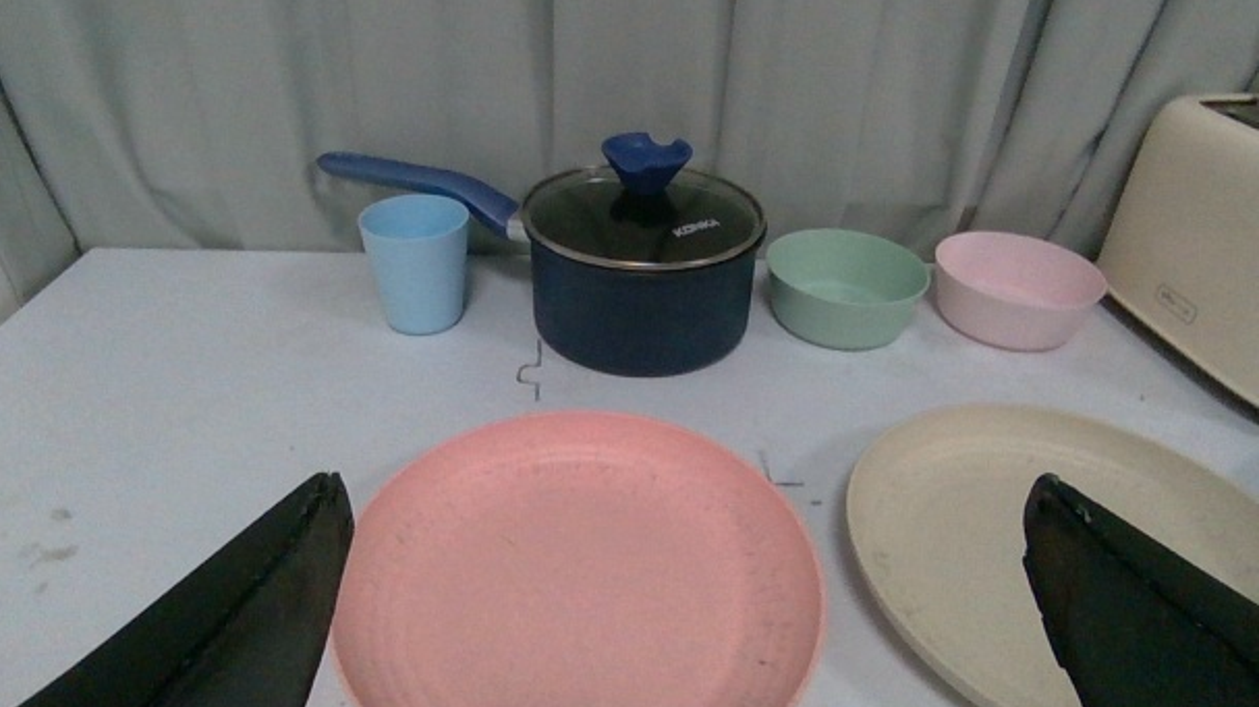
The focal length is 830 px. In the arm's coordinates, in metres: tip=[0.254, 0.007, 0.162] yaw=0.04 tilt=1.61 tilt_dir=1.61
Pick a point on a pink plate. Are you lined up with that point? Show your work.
Pink plate: pixel (579, 594)
Where the gripper would land if lowered straight down: below the picture
Error right in the picture ≈ -0.005 m
Error up in the picture ≈ 0.214 m
Picture right, in the arm's axes = (cos(yaw), sin(yaw)) = (cos(0.04), sin(0.04)) = (0.999, 0.040)
Picture up, in the arm's axes = (-sin(yaw), cos(yaw)) = (-0.040, 0.999)
Move = error right × picture right + error up × picture up = -0.005 × (0.999, 0.040) + 0.214 × (-0.040, 0.999) = (-0.014, 0.214) m
Target = tip + move = (0.254, 0.007) + (-0.014, 0.214) = (0.240, 0.221) m
Length of the move = √((-0.014)² + 0.214²) = 0.214 m
Lined up (within 0.02 m)? 0.214 ≥ 0.02, so no
